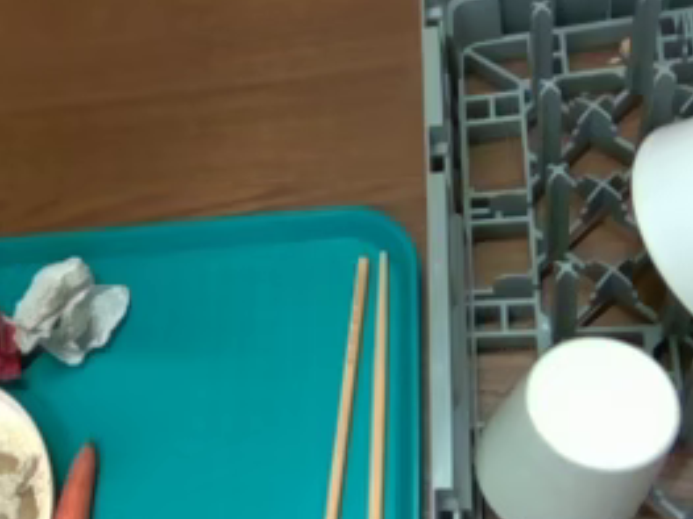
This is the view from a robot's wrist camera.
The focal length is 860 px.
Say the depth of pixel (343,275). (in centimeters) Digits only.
54.5
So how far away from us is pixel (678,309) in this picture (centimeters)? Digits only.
46.4
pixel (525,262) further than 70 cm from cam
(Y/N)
N
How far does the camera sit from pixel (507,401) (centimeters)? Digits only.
38.0
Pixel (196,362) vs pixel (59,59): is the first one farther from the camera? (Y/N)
N
